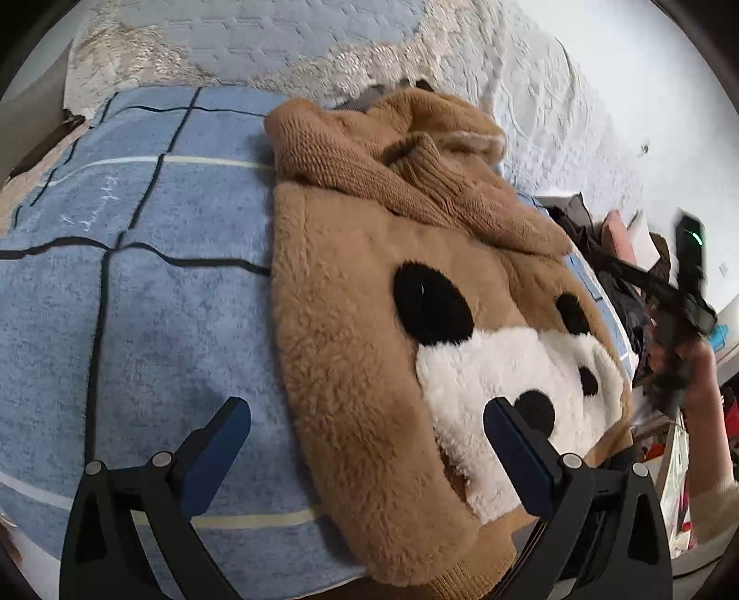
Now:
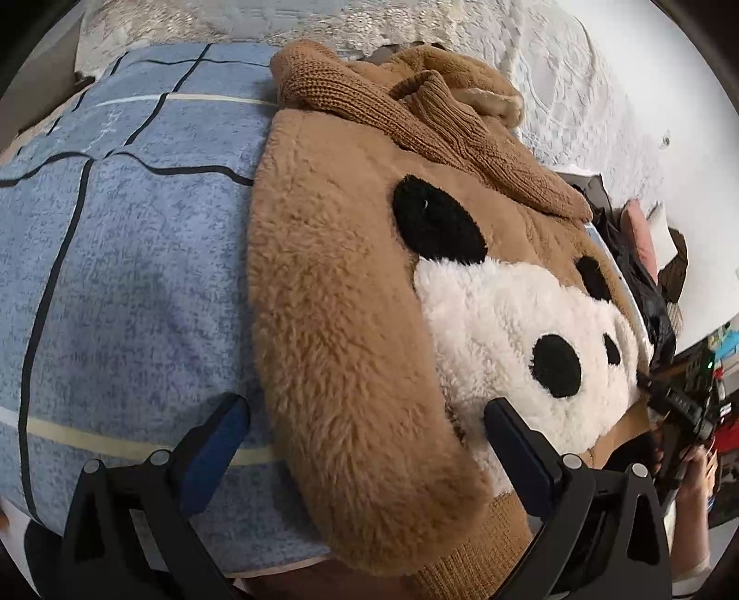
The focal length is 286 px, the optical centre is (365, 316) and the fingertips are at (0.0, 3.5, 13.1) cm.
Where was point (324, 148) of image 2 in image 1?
[331, 243]
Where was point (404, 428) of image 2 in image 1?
[416, 491]
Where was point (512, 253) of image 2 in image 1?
[496, 317]
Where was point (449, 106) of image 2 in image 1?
[438, 170]
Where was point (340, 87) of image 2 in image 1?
[338, 163]
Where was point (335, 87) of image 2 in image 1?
[333, 163]
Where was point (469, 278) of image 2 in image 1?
[459, 357]
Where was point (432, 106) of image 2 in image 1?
[422, 171]
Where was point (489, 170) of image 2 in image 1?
[475, 224]
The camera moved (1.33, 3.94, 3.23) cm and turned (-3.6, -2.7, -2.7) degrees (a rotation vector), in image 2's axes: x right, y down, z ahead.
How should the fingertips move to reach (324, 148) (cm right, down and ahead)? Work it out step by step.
In image 1: (331, 243)
Lens distortion: too large to triangulate
Depth by eye ≈ 14.8 cm
Right of the camera ≈ -2.4 cm
Down from the camera ≈ -10.0 cm
From the fingertips = (right, down, depth) − fingertips = (-2.4, -10.0, 14.8) − (0.0, 3.5, 13.1) = (-2.4, -13.5, 1.7) cm
Between the fingers? no
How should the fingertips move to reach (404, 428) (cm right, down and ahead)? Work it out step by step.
In image 1: (416, 491)
Lens distortion: too large to triangulate
Depth by eye ≈ 8.4 cm
Right of the camera ≈ 1.2 cm
Down from the camera ≈ 3.5 cm
From the fingertips = (right, down, depth) − fingertips = (1.2, 3.5, 8.4) − (0.0, 3.5, 13.1) = (1.2, 0.0, -4.7) cm
Between the fingers? maybe
